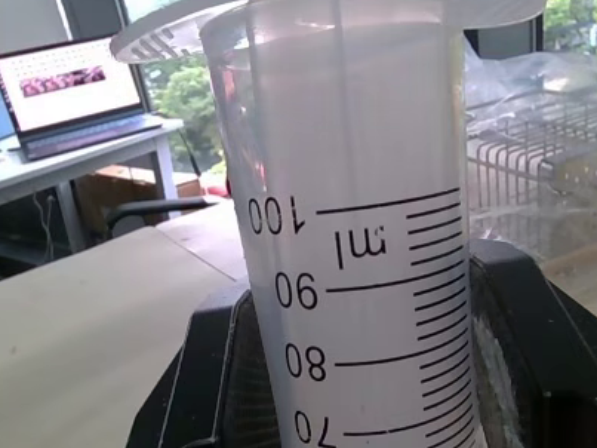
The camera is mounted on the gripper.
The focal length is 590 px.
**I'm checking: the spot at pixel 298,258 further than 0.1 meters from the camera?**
no

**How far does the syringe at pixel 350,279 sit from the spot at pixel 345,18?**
0.032 meters

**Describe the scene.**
A large translucent plastic syringe barrel with black millilitre markings is held up close between dark gripper fingers, with its numbers upside down. Behind it are a pale tabletop, a laptop with its screen lit on a desk, and a wire rack with clear plastic. Green foliage shows through the windows.

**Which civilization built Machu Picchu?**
The Inca

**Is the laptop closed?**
No, the laptop is open.

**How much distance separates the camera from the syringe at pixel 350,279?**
0.073 meters

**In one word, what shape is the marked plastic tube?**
Cylinder

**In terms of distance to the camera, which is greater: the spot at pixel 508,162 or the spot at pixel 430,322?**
the spot at pixel 508,162

